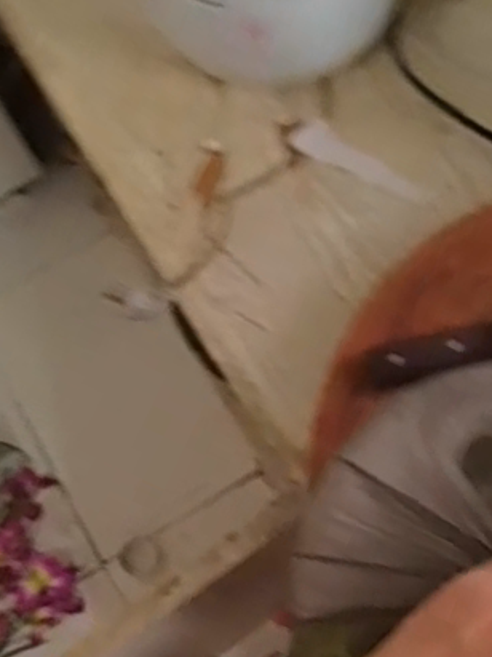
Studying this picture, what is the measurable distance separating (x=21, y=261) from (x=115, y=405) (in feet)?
0.983

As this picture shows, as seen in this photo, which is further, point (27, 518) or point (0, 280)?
point (0, 280)

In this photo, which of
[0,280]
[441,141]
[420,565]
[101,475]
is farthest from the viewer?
[0,280]

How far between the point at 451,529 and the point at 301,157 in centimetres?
43.8

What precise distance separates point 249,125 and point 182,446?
0.642 metres

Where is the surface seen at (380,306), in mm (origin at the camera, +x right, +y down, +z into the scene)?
(98, -16, 648)

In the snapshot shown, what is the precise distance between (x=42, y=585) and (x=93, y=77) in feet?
2.314

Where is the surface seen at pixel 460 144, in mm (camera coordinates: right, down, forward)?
(187, -158, 782)

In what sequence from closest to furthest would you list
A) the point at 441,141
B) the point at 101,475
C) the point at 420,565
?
the point at 420,565, the point at 441,141, the point at 101,475

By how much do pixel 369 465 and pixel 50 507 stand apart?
3.321 feet

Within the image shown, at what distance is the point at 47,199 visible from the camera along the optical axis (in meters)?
1.493

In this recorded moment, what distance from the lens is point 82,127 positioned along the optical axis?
0.832 m

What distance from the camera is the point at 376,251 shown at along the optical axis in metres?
0.756

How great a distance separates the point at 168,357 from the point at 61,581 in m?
0.356

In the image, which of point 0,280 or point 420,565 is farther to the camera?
point 0,280

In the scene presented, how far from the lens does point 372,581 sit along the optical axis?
43.7cm

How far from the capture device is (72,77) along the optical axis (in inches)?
33.36

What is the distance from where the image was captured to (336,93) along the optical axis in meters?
0.802

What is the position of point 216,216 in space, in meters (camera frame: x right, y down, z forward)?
(-0.024, -0.094, 0.777)

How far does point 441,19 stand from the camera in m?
0.822

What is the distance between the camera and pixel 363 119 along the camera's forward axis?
79.1 cm

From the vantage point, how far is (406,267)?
0.666m
